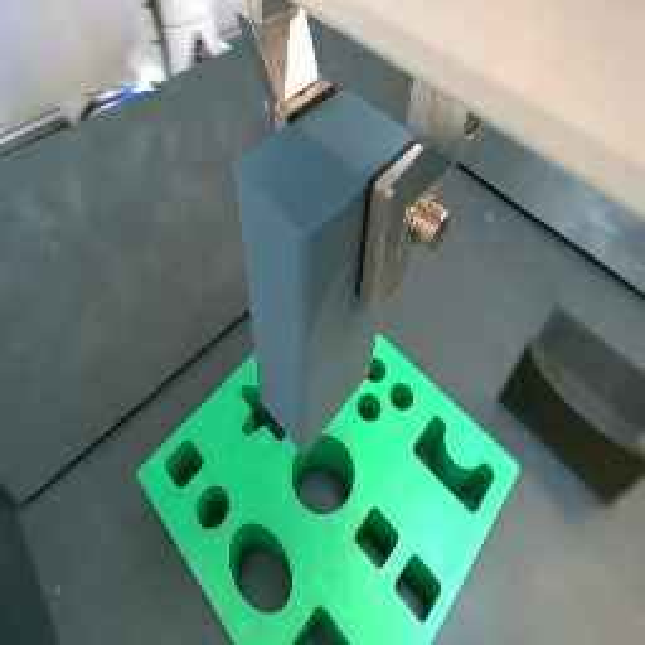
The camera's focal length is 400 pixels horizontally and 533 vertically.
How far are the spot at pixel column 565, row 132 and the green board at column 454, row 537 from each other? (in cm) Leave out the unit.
29.4
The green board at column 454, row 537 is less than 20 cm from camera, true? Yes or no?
No
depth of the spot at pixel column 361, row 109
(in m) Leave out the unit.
0.134
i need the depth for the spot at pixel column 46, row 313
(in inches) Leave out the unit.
16.3
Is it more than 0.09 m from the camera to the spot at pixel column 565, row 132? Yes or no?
No
